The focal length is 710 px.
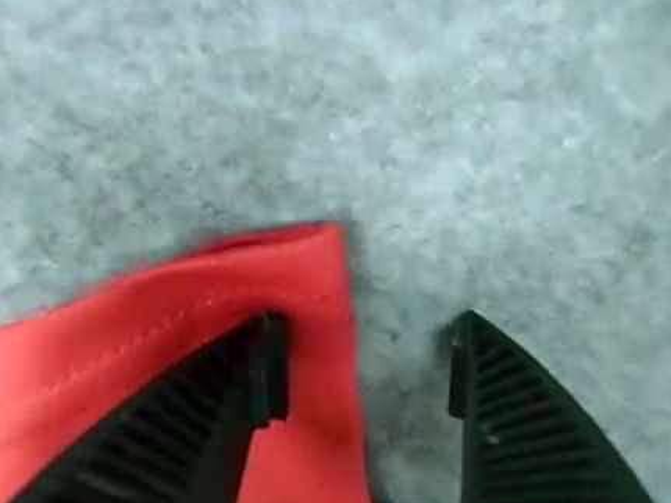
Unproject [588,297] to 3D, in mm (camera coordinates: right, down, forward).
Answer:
(46, 8, 133)

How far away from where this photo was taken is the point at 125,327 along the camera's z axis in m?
0.130

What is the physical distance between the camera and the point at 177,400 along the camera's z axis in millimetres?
106

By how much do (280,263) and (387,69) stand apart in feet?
0.126

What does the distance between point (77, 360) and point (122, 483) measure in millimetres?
47

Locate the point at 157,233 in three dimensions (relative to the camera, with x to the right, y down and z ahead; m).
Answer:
(-0.032, -0.003, 0.126)

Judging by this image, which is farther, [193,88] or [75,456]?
[193,88]

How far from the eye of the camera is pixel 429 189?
123mm

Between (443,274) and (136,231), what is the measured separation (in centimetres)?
5.6

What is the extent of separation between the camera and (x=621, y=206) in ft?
0.409

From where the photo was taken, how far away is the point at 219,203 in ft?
0.405

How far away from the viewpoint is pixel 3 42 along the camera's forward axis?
4.36 inches

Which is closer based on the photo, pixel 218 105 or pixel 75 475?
pixel 75 475

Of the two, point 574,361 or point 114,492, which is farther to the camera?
point 574,361

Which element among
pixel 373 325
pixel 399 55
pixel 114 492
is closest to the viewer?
pixel 114 492

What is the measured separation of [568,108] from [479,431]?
5.4cm

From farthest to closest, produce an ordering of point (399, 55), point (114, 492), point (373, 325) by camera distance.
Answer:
point (373, 325) → point (399, 55) → point (114, 492)

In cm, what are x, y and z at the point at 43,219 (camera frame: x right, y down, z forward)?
(-5.2, -0.6, 12.4)

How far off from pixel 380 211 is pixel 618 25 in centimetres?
4.8

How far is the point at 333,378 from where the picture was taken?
13.7 cm

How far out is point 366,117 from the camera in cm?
11.7

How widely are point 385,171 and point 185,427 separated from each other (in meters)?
0.053

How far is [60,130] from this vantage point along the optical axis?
0.117 metres
